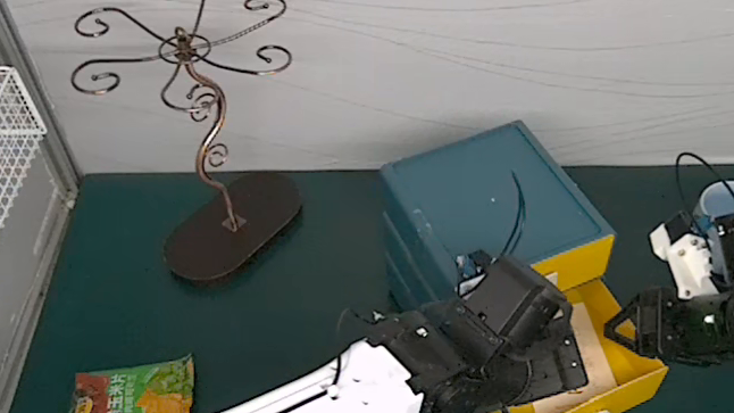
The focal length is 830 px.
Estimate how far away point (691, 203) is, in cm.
111.1
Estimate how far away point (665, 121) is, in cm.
121.4
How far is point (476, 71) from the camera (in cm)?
115.2
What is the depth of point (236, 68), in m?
0.90
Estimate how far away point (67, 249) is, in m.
1.15
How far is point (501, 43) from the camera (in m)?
1.11
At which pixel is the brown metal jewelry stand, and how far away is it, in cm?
(223, 241), 113.0 cm
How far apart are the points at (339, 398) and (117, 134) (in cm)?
80.8
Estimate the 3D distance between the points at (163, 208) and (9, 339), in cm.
26.5
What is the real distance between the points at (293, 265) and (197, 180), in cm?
18.4
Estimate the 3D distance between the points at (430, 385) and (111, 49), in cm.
59.0
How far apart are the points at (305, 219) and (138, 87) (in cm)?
37.8
